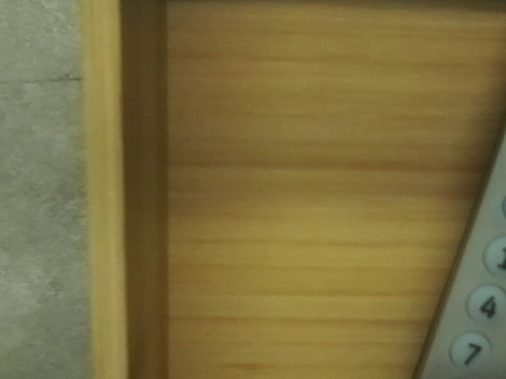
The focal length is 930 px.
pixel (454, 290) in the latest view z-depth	21.9 centimetres
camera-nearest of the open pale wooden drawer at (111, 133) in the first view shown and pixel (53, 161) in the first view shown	the open pale wooden drawer at (111, 133) in the first view shown
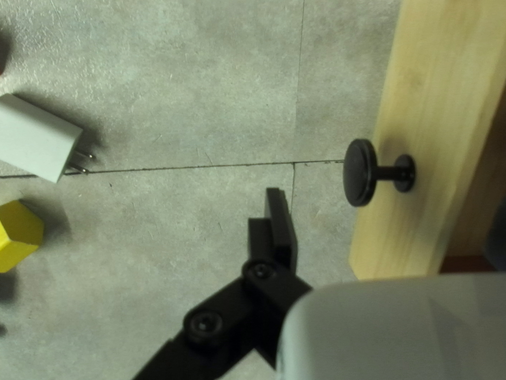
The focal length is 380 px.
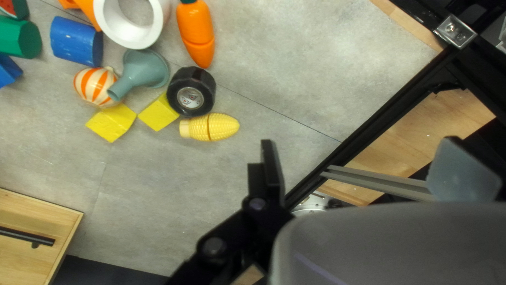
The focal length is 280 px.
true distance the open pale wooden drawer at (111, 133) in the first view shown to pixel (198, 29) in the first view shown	6.2 centimetres
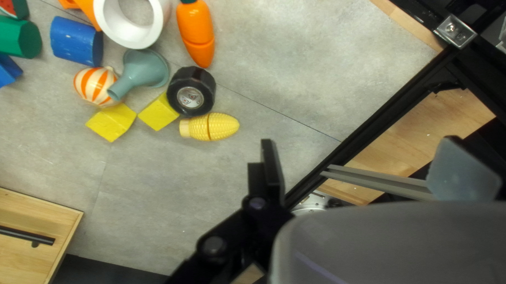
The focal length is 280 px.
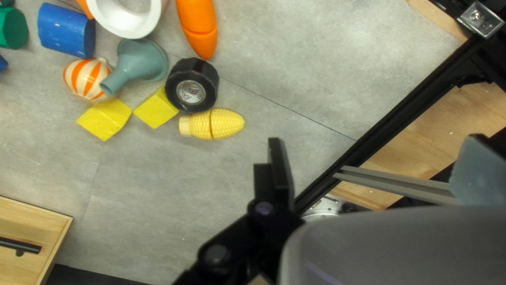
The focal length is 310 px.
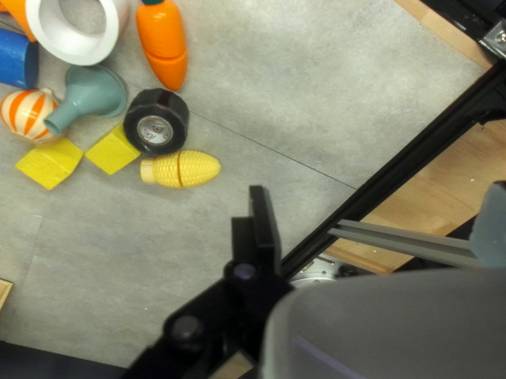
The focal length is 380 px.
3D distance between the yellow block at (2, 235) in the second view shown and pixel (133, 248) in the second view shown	9.7 centimetres
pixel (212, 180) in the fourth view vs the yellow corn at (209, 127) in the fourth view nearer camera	the yellow corn at (209, 127) in the fourth view
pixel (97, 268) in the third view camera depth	73.5 centimetres
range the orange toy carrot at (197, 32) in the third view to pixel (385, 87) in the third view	23.6 centimetres
